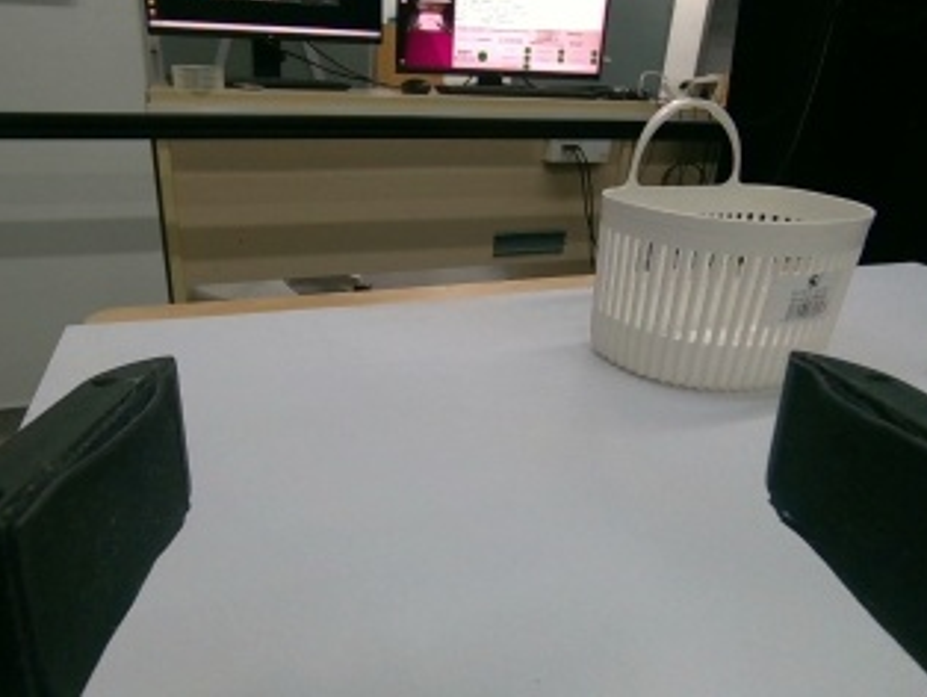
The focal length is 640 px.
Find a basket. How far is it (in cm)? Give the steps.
Location: (727, 285)
Endpoints: (604, 213), (843, 299)
Span in pixels = sqrt((843 - 604)^2 + (299 - 213)^2) = 254 px
Physical span: about 14.2 cm
Depth = focal length * physical span / span in pixels = 640 * 14.2 / 254 = 35.8 cm
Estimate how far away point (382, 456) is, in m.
0.30
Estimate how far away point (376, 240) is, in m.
1.57
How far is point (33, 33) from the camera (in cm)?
116.4
